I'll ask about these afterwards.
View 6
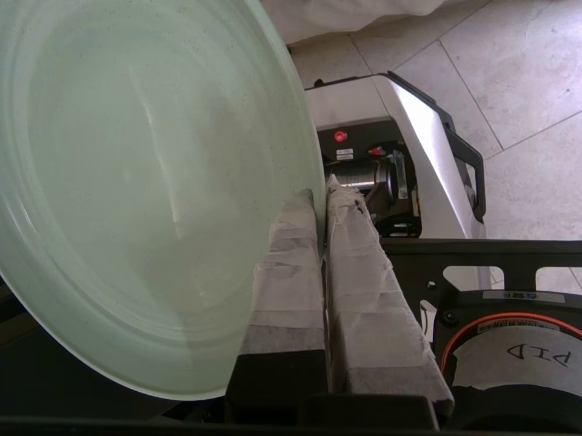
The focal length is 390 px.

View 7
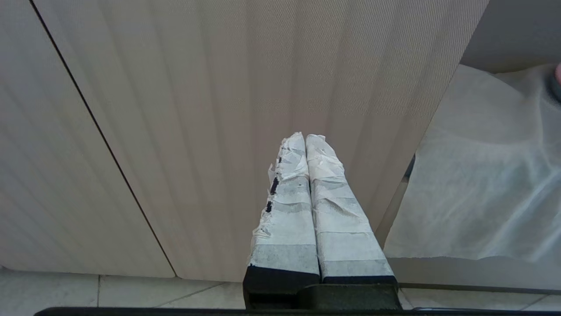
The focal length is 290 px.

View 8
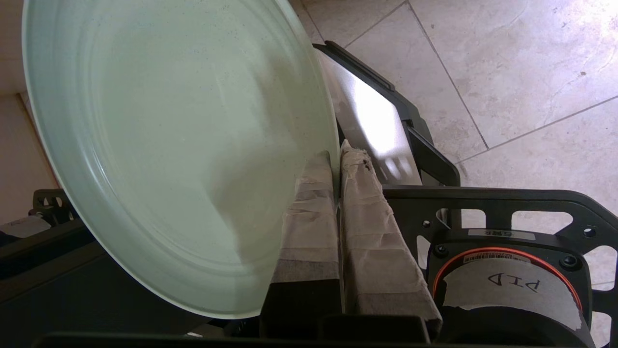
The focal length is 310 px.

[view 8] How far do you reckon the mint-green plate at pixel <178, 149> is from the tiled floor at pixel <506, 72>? roughly 59.1 cm
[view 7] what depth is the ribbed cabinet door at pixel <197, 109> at It's roughly 32.9 cm from the lens.
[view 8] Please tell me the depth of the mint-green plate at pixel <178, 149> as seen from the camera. Roughly 20.3 cm.
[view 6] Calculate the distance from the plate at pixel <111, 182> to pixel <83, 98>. My estimate is 4.4 cm.
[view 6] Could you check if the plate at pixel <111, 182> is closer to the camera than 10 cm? no
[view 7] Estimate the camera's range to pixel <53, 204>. 47.6 cm, roughly.
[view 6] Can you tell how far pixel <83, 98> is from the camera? Around 19.1 cm.
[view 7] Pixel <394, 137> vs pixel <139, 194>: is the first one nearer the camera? yes
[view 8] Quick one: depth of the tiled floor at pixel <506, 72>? About 55.9 cm from the camera.
